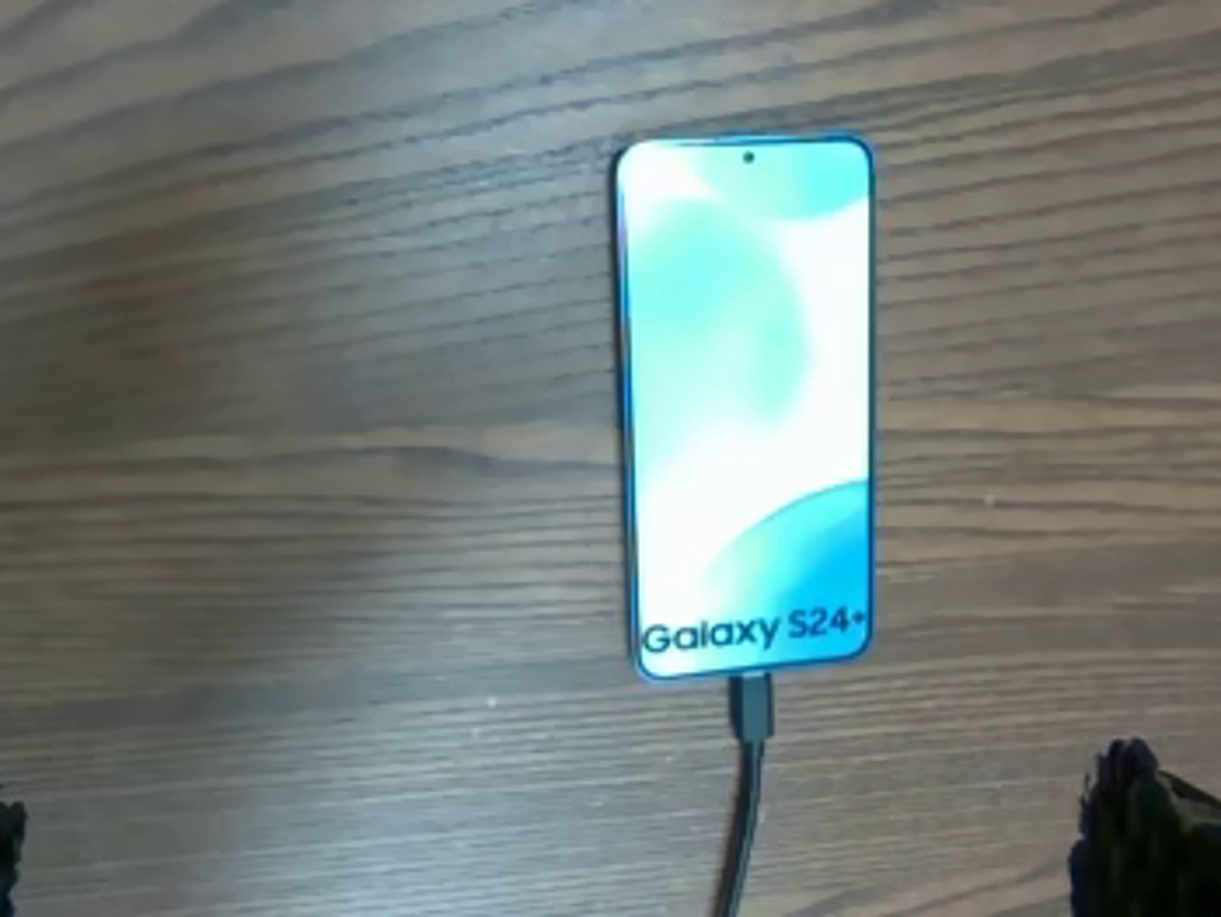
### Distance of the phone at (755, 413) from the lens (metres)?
The depth is 0.331 metres.

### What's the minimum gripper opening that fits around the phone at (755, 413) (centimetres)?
Looks like 7.5 centimetres.

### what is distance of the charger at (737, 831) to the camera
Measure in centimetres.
That's 36.2 centimetres.

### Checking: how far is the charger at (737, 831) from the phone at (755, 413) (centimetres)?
I get 13.7 centimetres.

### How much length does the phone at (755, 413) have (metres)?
0.156 metres, roughly.

